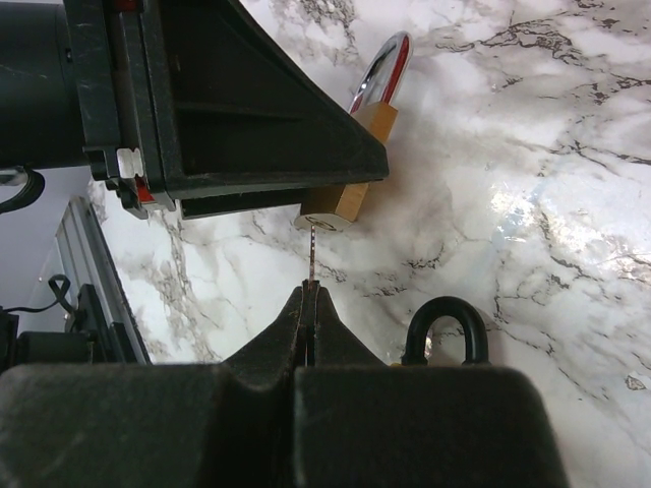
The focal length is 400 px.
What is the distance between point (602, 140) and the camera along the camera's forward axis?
13.9cm

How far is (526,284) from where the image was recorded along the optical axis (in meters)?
0.147

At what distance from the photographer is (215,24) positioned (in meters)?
0.128

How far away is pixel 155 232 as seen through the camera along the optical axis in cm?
36.8

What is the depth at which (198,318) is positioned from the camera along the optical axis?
291mm

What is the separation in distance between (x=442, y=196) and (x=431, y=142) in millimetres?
28

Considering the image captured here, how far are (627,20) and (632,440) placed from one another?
0.464 feet

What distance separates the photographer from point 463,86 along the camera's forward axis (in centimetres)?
18.0

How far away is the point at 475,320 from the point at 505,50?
0.383 ft

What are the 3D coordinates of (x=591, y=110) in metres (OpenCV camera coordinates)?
(0.095, -0.049, 0.143)

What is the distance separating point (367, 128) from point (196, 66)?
6.7cm

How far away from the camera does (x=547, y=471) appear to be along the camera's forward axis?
0.095ft

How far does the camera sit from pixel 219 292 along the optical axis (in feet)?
0.915

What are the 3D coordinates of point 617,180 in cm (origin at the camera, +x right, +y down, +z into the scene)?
(9.8, -2.2, 13.3)

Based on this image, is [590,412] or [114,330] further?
[114,330]

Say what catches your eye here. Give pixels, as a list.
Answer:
- key (312,256)

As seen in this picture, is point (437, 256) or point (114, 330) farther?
point (114, 330)

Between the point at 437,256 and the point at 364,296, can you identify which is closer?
the point at 437,256
